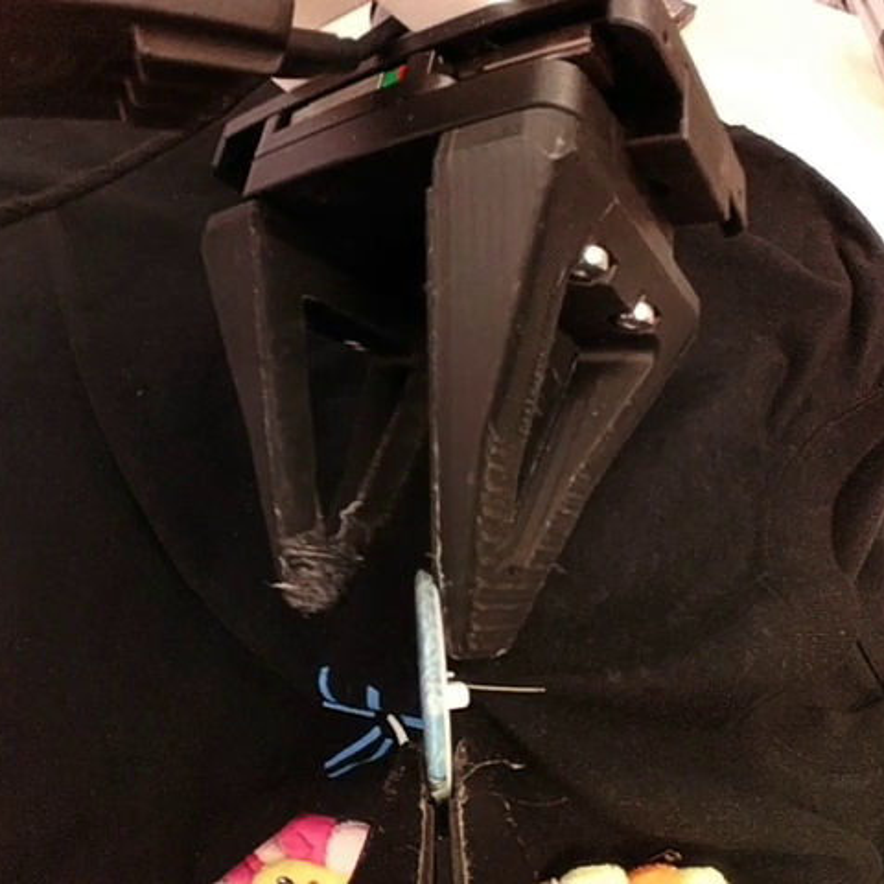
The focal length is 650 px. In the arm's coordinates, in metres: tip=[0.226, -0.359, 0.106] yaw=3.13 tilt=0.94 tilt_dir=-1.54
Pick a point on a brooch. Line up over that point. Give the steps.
Brooch: at (430, 673)
Spot straight below the gripper: (461, 760)
Error right in the image ≈ 0.000 m
Error up in the image ≈ 0.013 m
Image right, in the arm's axes = (cos(yaw), sin(yaw)) = (cos(3.13), sin(3.13)) = (-1.000, 0.012)
Image up, in the arm's axes = (-sin(yaw), cos(yaw)) = (-0.012, -1.000)
Move = error right × image right + error up × image up = 0.000 × (-1.000, 0.012) + 0.013 × (-0.012, -1.000) = (0.000, -0.013) m
Goal = tip + move = (0.226, -0.359) + (0.000, -0.013) = (0.226, -0.372) m
Length of the move = √(0.000² + (-0.013)²) = 0.013 m
Lined up before the move (within 0.02 m)? 0.013 < 0.02, so yes
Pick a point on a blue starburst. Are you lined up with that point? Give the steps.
Blue starburst: at (372, 698)
Spot straight below the gripper: (461, 760)
Error right in the image ≈ -0.026 m
Error up in the image ≈ 0.019 m
Image right, in the arm's axes = (cos(yaw), sin(yaw)) = (cos(3.13), sin(3.13)) = (-1.000, 0.012)
Image up, in the arm's axes = (-sin(yaw), cos(yaw)) = (-0.012, -1.000)
Move = error right × image right + error up × image up = -0.026 × (-1.000, 0.012) + 0.019 × (-0.012, -1.000) = (0.026, -0.019) m
Goal = tip + move = (0.226, -0.359) + (0.026, -0.019) = (0.252, -0.378) m
Length of the move = √(0.026² + (-0.019)²) = 0.032 m
Lined up (within 0.02 m)? 0.032 ≥ 0.02, so no
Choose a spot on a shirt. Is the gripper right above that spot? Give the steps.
Shirt: at (724, 555)
Spot straight below the gripper: (461, 760)
Error right in the image ≈ 0.087 m
Error up in the image ≈ 0.057 m
Image right, in the arm's axes = (cos(yaw), sin(yaw)) = (cos(3.13), sin(3.13)) = (-1.000, 0.012)
Image up, in the arm's axes = (-sin(yaw), cos(yaw)) = (-0.012, -1.000)
Move = error right × image right + error up × image up = 0.087 × (-1.000, 0.012) + 0.057 × (-0.012, -1.000) = (-0.088, -0.056) m
Goal = tip + move = (0.226, -0.359) + (-0.088, -0.056) = (0.138, -0.415) m
Length of the move = √((-0.088)² + (-0.056)²) = 0.104 m
Lined up (within 0.02 m)? 0.104 ≥ 0.02, so no
